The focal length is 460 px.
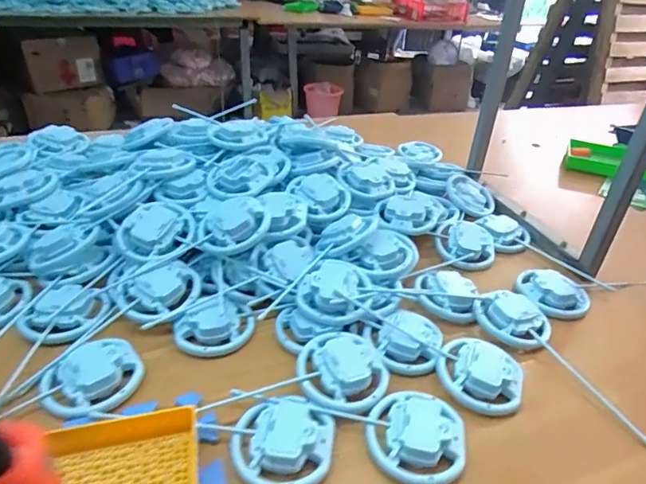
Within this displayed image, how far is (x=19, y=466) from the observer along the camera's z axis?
0.522ft

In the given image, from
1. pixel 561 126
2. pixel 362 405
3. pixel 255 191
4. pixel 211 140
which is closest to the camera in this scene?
pixel 362 405

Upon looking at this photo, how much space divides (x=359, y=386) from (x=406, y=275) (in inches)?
8.73

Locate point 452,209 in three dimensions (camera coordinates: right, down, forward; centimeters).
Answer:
(24.8, -6.1, 86.4)

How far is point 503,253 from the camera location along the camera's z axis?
2.586ft

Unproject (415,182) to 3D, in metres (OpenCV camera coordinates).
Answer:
(0.180, -0.115, 0.885)

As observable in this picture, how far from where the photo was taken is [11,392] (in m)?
0.504

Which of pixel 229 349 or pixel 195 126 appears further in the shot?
pixel 195 126

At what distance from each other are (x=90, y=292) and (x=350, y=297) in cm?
33.9

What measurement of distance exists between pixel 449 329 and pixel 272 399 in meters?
0.291

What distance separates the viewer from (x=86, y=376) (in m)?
0.498

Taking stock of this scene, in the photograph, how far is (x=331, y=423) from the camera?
479 millimetres

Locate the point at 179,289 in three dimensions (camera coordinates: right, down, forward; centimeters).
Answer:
(-18.8, 6.2, 60.8)

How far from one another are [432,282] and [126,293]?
16.70 inches

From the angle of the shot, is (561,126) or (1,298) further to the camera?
(561,126)

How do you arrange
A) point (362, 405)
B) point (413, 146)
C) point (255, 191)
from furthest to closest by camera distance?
point (413, 146), point (255, 191), point (362, 405)

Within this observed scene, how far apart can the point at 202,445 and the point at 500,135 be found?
4.088 ft

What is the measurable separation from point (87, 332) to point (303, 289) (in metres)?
0.273

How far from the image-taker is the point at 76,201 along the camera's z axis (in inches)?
29.65

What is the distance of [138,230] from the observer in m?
0.652

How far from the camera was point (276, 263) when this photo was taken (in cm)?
63.6

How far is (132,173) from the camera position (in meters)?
0.739

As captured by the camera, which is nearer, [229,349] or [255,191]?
[229,349]
